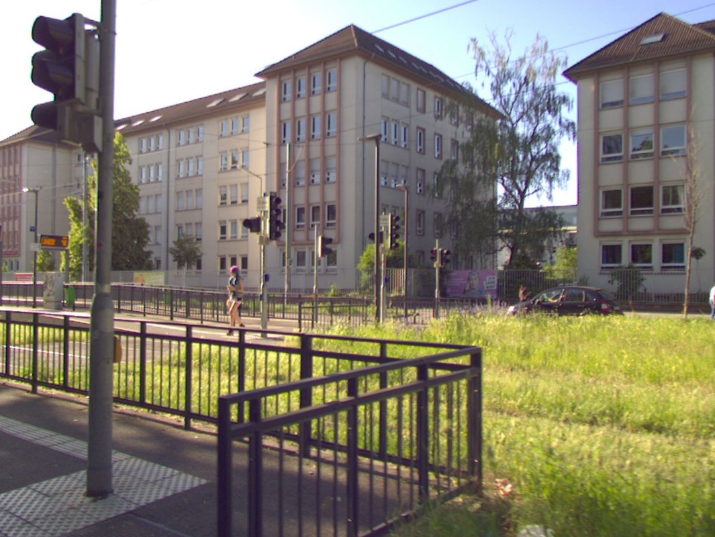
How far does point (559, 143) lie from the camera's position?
4725cm

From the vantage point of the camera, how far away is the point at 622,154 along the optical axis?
4253 cm

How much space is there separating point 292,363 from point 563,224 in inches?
1521

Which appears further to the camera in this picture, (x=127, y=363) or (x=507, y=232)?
(x=507, y=232)

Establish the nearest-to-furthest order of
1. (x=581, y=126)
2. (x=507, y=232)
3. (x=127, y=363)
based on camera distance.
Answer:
(x=127, y=363), (x=581, y=126), (x=507, y=232)

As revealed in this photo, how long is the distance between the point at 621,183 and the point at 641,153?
21.5ft

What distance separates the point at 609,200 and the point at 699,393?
41.9m

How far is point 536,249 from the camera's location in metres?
42.3

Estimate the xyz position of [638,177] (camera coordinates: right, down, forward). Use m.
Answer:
(16.29, -5.23, 41.79)

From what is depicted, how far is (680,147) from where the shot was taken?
4079cm

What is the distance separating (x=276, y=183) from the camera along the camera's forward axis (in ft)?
169

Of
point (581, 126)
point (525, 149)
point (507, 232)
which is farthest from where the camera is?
point (507, 232)

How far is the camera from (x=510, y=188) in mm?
45598

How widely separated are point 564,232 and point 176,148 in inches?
1534

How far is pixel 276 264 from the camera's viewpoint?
169 ft

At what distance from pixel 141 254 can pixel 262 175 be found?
13490 mm

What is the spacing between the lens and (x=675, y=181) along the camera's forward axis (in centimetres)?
4086

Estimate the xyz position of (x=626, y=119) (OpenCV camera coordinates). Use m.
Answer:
(15.79, -8.63, 42.12)

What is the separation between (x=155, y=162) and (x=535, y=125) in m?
39.3

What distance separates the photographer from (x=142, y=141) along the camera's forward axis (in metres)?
70.6

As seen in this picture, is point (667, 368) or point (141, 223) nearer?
point (667, 368)

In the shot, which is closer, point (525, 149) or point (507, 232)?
point (525, 149)

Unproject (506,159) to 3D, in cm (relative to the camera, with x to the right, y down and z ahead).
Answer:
(869, -627, 4112)
